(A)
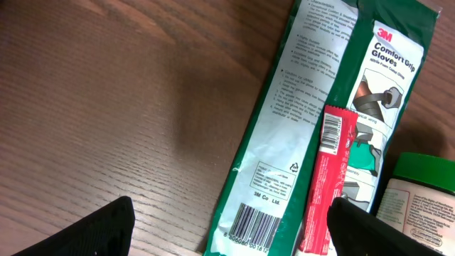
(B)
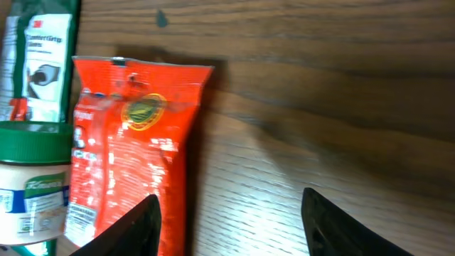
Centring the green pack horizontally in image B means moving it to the right.
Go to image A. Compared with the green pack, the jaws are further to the left in the image.
